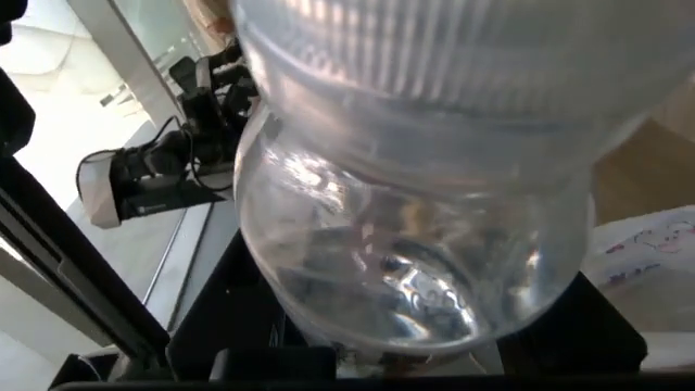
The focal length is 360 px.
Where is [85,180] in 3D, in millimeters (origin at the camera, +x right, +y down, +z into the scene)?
(-517, -22, 691)

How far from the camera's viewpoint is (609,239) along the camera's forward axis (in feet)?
1.781

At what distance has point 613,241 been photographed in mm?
543

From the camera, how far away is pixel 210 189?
2.276 feet

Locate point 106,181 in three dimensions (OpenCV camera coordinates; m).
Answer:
(-0.477, -0.020, 0.696)

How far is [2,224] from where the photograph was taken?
310 mm

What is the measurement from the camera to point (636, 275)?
52.6cm

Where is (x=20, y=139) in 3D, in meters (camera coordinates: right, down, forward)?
(-0.255, -0.041, 0.272)

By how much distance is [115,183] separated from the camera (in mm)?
706

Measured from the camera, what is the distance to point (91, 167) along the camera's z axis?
695 millimetres

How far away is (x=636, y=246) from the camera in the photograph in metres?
0.539

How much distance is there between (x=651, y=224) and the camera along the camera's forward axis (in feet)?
1.727
